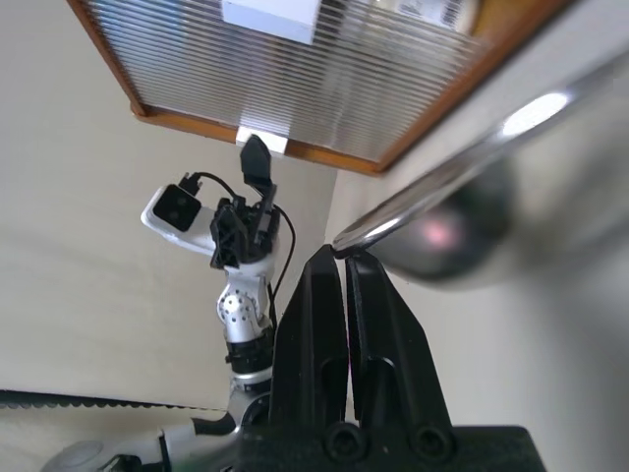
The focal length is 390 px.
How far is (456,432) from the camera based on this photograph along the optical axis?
57 millimetres

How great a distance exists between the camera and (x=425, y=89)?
330 millimetres

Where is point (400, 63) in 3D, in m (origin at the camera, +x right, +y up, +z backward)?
(0.073, 0.135, -0.303)

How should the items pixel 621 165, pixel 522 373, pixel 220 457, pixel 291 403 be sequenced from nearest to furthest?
pixel 291 403, pixel 621 165, pixel 522 373, pixel 220 457

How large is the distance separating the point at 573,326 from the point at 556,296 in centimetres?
1.7

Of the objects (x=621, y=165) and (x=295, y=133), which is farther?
(x=295, y=133)

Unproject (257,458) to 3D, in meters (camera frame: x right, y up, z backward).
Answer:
(-0.007, -0.033, -0.056)

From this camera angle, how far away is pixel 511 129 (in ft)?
0.290

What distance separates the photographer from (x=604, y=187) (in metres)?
0.161

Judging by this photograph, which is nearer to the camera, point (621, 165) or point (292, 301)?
point (292, 301)

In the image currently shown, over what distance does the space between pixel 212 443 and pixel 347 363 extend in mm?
419

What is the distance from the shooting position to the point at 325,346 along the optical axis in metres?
0.072

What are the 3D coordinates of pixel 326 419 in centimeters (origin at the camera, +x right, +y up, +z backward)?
(0.3, -3.1, -6.5)

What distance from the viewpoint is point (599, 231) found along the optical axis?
0.562ft

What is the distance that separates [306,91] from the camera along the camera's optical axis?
369 millimetres

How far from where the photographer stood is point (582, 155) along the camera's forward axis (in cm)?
17.2

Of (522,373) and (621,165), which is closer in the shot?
(621,165)

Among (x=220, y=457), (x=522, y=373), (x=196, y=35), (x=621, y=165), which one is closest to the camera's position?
(x=621, y=165)

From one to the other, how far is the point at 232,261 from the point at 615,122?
0.297 metres

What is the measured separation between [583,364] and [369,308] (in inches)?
6.00

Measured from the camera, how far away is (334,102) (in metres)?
0.377

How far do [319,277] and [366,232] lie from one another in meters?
0.016

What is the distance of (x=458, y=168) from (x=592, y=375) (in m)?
0.139
